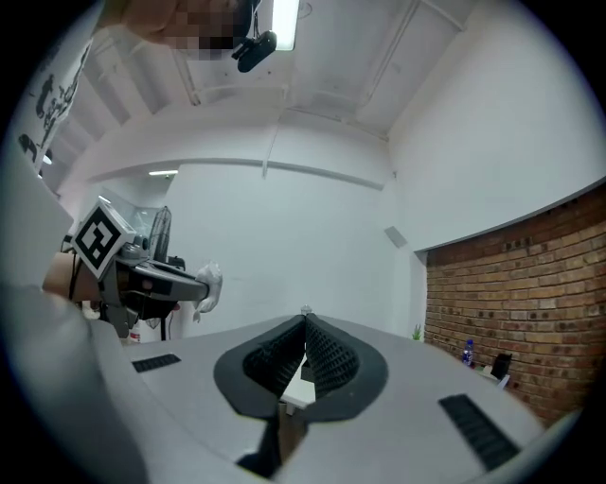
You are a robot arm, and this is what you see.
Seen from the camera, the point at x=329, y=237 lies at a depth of 134.0 cm.
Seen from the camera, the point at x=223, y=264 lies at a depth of 117.4 cm.
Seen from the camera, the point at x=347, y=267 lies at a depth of 129.3 cm.
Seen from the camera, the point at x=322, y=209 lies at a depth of 140.2 cm.
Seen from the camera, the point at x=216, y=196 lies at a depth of 130.8 cm.
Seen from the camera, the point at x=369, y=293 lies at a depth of 126.2 cm.
